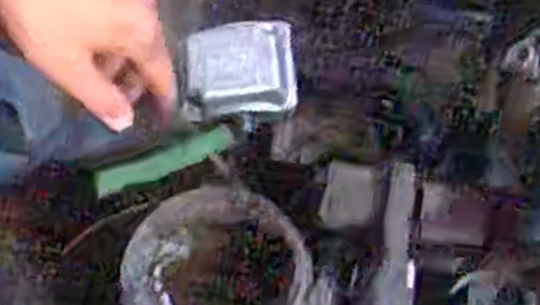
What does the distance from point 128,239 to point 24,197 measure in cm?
7.7

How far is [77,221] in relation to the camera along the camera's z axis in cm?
67.0

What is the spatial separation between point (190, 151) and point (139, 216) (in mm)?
71

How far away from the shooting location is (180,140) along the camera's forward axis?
0.717m

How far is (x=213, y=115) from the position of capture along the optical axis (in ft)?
2.366

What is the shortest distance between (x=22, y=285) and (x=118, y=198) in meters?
0.096

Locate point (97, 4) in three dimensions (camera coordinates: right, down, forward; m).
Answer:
(-0.089, -0.077, 0.485)

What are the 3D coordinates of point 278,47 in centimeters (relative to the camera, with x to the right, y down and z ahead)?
(0.6, -7.8, 70.9)

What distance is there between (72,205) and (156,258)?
0.237 feet

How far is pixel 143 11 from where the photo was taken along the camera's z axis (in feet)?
1.678

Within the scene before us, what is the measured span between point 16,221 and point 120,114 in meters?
0.163

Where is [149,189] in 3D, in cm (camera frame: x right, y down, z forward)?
(-8.9, 2.7, 69.7)

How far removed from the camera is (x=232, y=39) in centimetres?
70.5

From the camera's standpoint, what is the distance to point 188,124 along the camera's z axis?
725 mm

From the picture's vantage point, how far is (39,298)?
0.633m

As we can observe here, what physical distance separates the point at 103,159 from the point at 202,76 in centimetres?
9.8

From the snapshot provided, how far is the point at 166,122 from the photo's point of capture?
2.380ft

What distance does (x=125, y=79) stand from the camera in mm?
553
